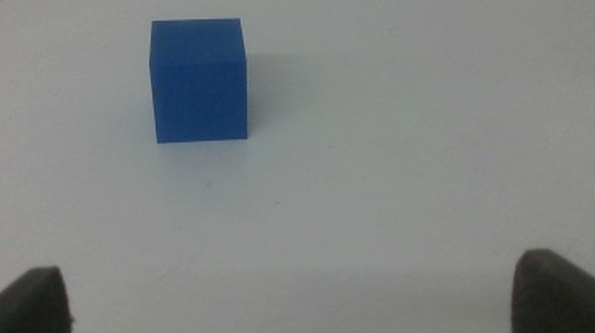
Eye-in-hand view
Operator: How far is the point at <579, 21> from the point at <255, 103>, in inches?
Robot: Straight line: 10.2 in.
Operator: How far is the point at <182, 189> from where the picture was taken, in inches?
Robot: Depth: 14.6 in.
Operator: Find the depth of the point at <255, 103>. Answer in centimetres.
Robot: Somewhere near 43.9 cm.
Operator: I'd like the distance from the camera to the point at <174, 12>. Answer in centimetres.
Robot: Somewhere near 53.8 cm.
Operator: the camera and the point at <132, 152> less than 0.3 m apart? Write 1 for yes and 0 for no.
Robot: 0
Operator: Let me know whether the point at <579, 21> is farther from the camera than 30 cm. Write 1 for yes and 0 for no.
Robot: 1
